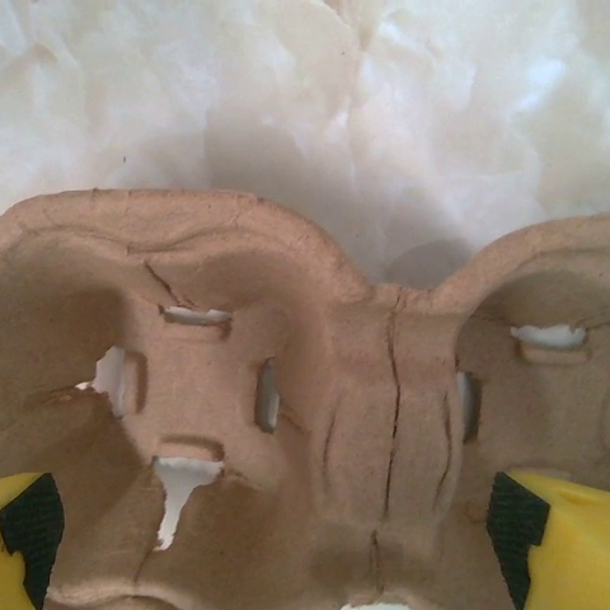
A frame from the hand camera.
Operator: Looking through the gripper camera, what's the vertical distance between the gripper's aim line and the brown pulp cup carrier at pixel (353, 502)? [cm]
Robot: 1.3 centimetres down
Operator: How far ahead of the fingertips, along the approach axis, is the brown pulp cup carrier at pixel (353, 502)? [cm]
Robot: About 1.1 centimetres
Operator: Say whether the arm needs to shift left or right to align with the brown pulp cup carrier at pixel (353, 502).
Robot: Right
